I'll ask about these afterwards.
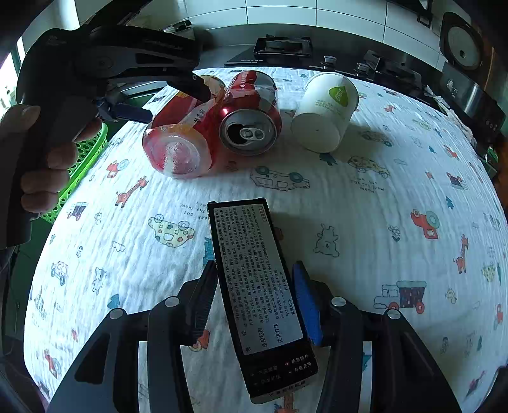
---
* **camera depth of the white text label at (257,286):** 102 mm
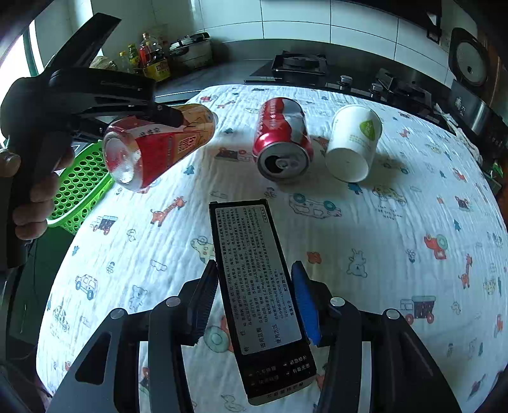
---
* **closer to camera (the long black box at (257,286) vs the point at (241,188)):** The long black box at (257,286)
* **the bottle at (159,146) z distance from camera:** 145 mm
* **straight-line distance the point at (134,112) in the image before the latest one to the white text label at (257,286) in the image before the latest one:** 220 mm
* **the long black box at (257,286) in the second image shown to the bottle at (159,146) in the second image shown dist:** 135 mm
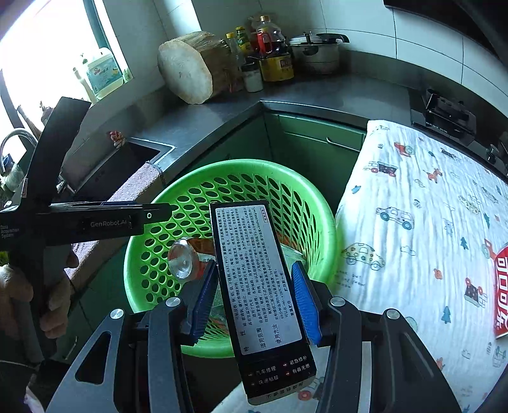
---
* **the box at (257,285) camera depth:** 102 mm
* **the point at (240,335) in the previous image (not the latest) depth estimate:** 82 mm
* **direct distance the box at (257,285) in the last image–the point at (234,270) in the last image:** 16 mm
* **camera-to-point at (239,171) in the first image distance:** 187 mm
